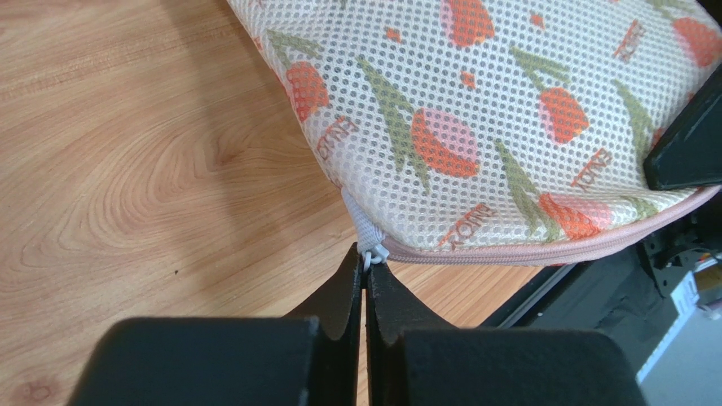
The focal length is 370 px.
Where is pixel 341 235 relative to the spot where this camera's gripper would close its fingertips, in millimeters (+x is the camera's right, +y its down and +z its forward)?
(-13, -2, 63)

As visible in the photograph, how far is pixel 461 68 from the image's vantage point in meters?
0.136

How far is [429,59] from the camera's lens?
136 millimetres

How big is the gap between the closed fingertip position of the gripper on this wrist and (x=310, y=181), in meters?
0.072

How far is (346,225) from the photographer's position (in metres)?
0.214

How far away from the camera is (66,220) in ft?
0.515

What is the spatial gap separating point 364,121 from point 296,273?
0.105 metres

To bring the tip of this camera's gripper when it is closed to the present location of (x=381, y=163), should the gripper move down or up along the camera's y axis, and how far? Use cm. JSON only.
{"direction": "up", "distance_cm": 3.4}

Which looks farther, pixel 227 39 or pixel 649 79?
pixel 227 39

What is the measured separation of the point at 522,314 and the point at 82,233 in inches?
10.92

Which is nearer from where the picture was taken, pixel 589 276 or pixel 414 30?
pixel 414 30

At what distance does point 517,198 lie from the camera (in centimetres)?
13.1

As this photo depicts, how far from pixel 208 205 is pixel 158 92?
59mm

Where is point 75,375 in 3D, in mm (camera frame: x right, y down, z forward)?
(-126, 73, 157)

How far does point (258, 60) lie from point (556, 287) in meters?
0.275

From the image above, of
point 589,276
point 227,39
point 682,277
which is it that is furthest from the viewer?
point 682,277

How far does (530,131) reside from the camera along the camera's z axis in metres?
0.136

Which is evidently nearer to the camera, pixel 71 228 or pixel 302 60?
pixel 302 60

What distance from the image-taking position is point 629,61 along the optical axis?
0.147m

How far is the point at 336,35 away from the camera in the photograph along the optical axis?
5.23 inches

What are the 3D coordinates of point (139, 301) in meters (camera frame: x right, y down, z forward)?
(-0.105, 0.044, 0.168)

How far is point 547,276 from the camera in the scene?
0.953 ft

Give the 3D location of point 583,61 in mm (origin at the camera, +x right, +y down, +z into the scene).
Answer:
(86, -57, 143)

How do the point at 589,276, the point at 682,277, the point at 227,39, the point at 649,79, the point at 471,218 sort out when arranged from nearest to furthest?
the point at 471,218 → the point at 649,79 → the point at 227,39 → the point at 589,276 → the point at 682,277

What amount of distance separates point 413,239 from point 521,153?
0.174ft

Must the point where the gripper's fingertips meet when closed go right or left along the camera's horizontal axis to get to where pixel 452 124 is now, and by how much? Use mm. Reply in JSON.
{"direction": "right", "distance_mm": 32}

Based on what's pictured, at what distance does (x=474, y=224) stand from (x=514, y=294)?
0.570 ft
